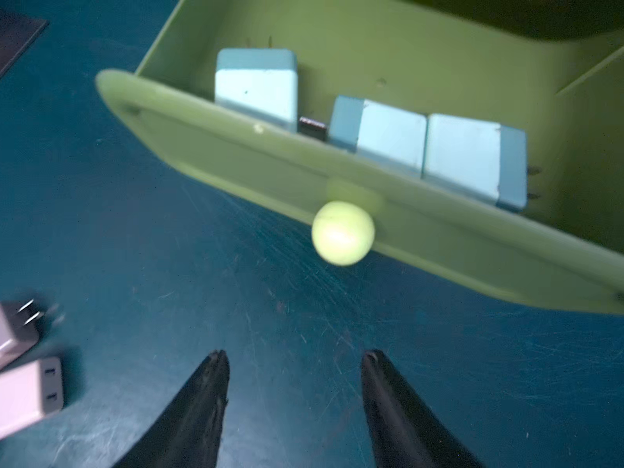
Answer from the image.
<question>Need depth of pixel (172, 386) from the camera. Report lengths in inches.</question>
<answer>8.9</answer>
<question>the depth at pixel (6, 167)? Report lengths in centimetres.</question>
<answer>26.1</answer>
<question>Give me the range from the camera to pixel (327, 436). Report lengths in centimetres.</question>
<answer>23.4</answer>
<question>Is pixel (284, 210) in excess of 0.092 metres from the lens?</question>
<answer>Yes</answer>
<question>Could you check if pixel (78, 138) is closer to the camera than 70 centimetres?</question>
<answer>Yes</answer>
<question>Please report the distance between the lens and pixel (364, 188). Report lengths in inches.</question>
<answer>3.5</answer>
